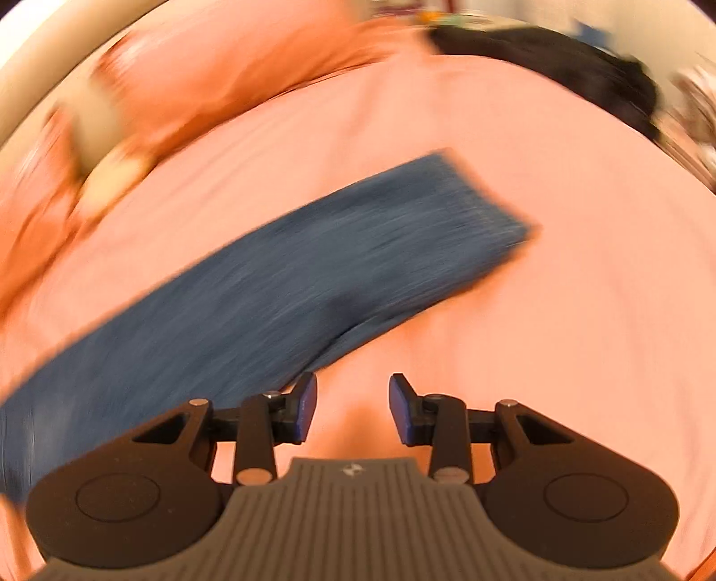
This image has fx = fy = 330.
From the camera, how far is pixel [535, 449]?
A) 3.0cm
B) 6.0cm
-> B)
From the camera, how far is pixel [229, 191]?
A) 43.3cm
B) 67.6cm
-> A)
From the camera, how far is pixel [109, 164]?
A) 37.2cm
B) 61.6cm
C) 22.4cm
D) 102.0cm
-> B)
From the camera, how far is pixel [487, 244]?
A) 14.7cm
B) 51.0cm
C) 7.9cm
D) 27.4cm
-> D)
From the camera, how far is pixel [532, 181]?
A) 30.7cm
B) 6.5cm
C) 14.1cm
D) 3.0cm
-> A)
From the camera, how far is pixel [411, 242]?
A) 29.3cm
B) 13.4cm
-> A)
